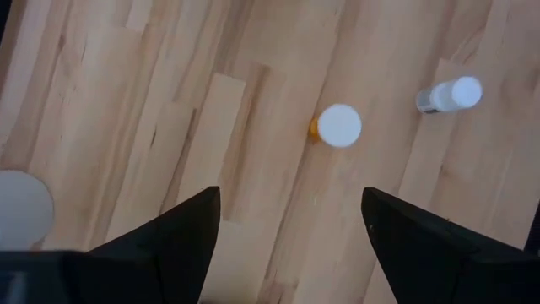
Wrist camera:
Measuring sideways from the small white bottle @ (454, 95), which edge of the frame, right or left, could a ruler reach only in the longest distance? left
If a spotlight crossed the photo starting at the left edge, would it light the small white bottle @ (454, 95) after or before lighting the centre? after
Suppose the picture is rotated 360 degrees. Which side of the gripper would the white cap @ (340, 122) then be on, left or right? right
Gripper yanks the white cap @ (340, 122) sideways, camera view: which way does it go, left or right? left
